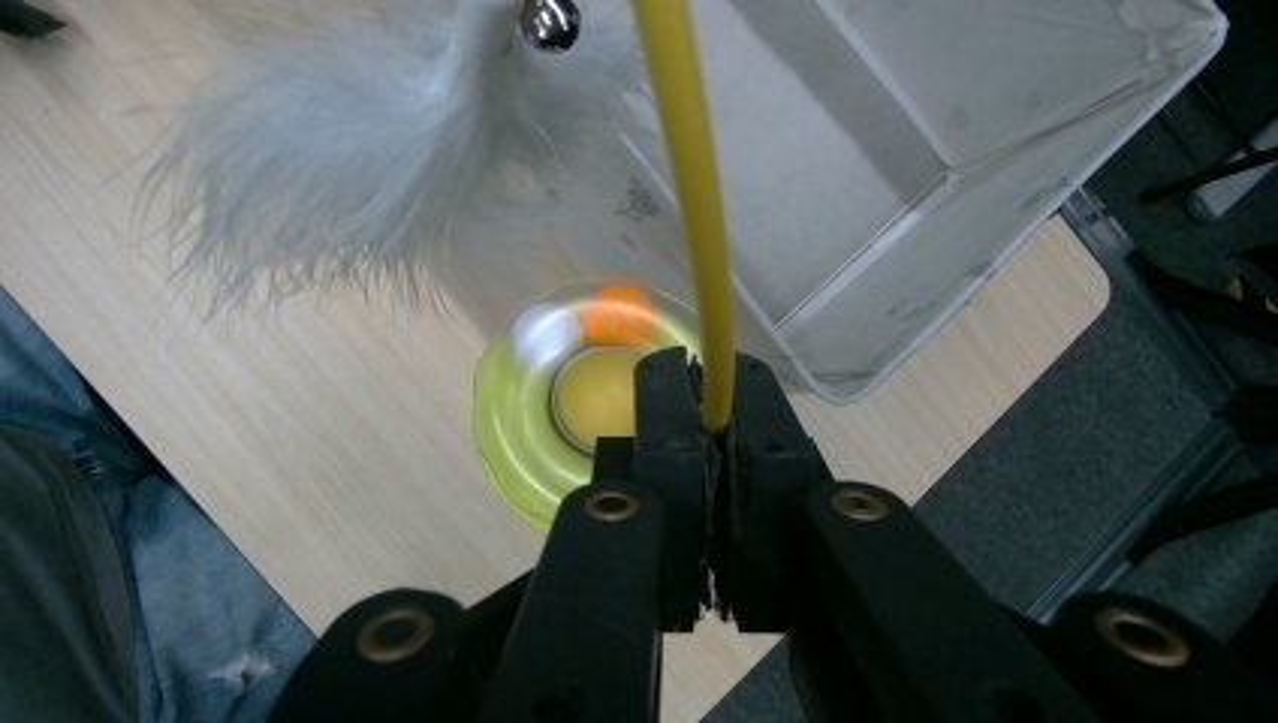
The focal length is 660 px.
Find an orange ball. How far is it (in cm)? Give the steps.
Position in the image: (619, 314)
Edge pixels: (583, 314), (655, 314)
Apparent span = 655 - 583 = 72 px
Physical span ≈ 1.9 cm
Distance = focal length × physical span / apparent span = 660 × 1.9 / 72 = 17.4 cm
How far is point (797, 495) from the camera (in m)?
0.079
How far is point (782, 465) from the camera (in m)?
0.079
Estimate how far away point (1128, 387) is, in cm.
121.5
